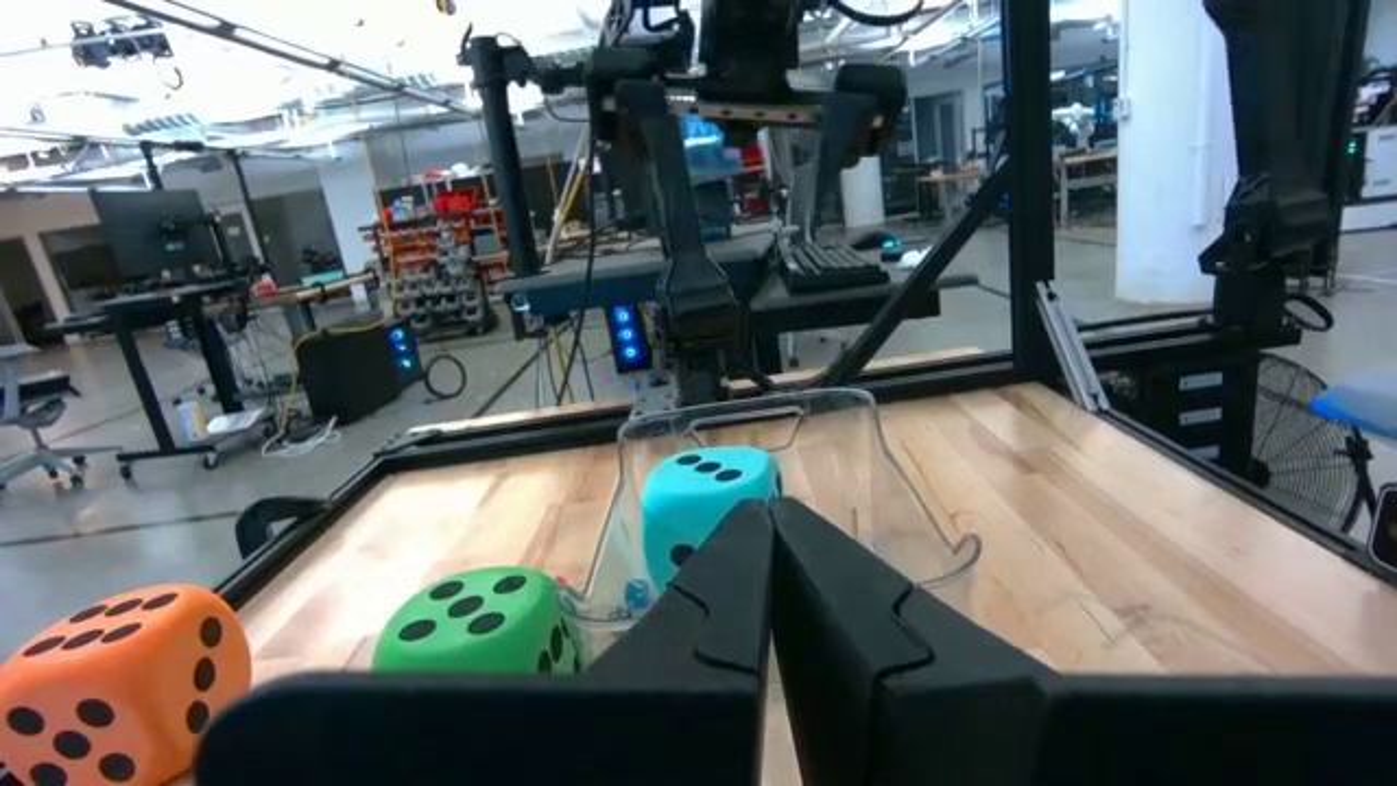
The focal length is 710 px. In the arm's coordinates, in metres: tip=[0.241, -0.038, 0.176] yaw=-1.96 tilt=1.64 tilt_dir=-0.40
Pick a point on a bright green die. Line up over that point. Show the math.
Bright green die: pixel (483, 625)
Where the gripper would land: below the image
Offset right in the image ≈ -0.130 m
Offset up in the image ≈ 0.175 m
Image right, in the arm's axes = (cos(yaw), sin(yaw)) = (cos(-1.96), sin(-1.96)) = (-0.379, -0.925)
Image up, in the arm's axes = (-sin(yaw), cos(yaw)) = (0.925, -0.379)
Move = offset right · image right + offset up · image up = -0.130 · (-0.379, -0.925) + 0.175 · (0.925, -0.379) = (0.211, 0.054) m
New position = tip + move = (0.241, -0.038) + (0.211, 0.054) = (0.452, 0.016) m
Length of the move = √(0.211² + 0.054²) = 0.218 m
Lined up to begin with (within 0.02 m)? 0.218 ≥ 0.02, so no
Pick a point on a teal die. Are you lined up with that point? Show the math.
Teal die: pixel (706, 479)
Where the gripper would land: below the image
Offset right in the image ≈ -0.029 m
Offset up in the image ≈ 0.296 m
Image right, in the arm's axes = (cos(yaw), sin(yaw)) = (cos(-1.96), sin(-1.96)) = (-0.379, -0.925)
Image up, in the arm's axes = (-sin(yaw), cos(yaw)) = (0.925, -0.379)
Move = offset right · image right + offset up · image up = -0.029 · (-0.379, -0.925) + 0.296 · (0.925, -0.379) = (0.285, -0.085) m
New position = tip + move = (0.241, -0.038) + (0.285, -0.085) = (0.526, -0.123) m
Length of the move = √(0.285² + (-0.085)²) = 0.297 m
Lined up (within 0.02 m)? 0.297 ≥ 0.02, so no
